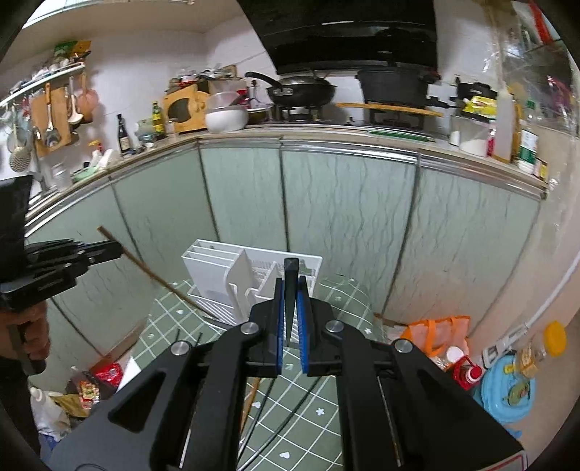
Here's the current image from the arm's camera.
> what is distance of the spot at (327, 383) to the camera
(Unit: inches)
Around 13.0 inches.
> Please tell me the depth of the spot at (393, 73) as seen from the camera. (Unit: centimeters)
Close to 57.1 centimeters.
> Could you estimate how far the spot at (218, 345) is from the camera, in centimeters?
6.8 centimeters or so.
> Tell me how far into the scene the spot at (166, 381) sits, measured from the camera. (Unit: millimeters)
Estimated at 49 millimeters.
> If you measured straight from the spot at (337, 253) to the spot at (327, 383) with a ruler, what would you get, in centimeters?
53.8 centimeters
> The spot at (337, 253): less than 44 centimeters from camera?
nope
